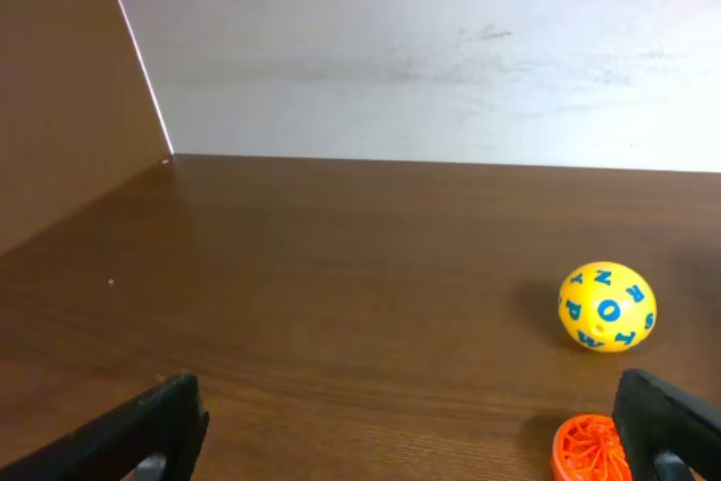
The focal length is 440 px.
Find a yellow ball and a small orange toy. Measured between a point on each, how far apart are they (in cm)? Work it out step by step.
Yellow ball: at (606, 299), depth ≈ 28.7 cm
Small orange toy: at (589, 458), depth ≈ 23.0 cm
Difference in the image plane ≈ 8.5 cm
Depth difference = 28.7 − 23.0 = 5.7 cm
Distance = √(difference in the image plane² + depth difference²) = √(8.5² + 5.7²) = 10.2 cm
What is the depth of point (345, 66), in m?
0.585
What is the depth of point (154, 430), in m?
0.078
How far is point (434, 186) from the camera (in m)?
0.568
